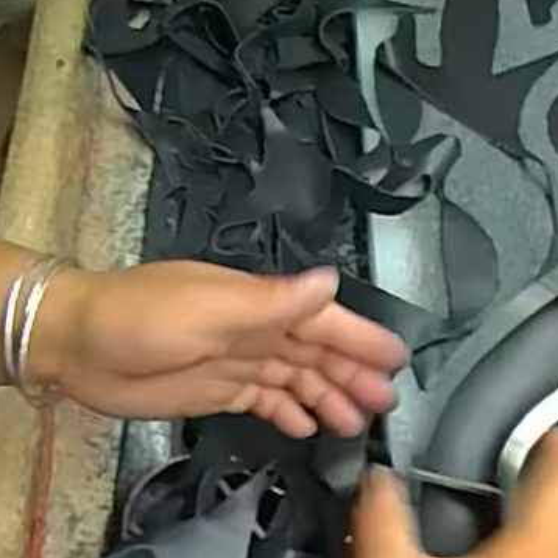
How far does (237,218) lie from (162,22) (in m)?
0.171

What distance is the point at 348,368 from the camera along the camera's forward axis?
0.419 meters

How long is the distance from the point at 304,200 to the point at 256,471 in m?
0.185

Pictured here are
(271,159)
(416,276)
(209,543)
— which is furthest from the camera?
(271,159)

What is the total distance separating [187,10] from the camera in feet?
2.082

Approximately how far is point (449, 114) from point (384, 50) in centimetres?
6.4

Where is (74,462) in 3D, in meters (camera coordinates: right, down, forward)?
(-0.111, 0.099, 0.502)

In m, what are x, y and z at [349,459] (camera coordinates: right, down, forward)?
(0.038, 0.094, 0.482)

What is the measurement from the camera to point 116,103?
2.054ft

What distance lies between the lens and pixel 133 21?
2.154 feet

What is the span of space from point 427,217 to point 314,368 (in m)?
0.177

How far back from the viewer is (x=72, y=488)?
496mm

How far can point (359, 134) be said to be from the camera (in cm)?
60.3

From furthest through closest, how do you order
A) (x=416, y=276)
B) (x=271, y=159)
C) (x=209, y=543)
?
1. (x=271, y=159)
2. (x=416, y=276)
3. (x=209, y=543)

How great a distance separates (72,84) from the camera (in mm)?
602

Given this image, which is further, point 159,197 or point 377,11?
point 377,11

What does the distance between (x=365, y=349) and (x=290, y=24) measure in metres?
0.336

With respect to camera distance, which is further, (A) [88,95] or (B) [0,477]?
(A) [88,95]

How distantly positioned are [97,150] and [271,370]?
252 mm

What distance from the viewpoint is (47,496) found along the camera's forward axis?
1.608 ft

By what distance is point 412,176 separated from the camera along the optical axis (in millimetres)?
566

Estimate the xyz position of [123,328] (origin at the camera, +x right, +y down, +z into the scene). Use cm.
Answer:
(-6.2, 1.9, 36.1)

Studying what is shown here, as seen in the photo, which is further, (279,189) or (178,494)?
(279,189)
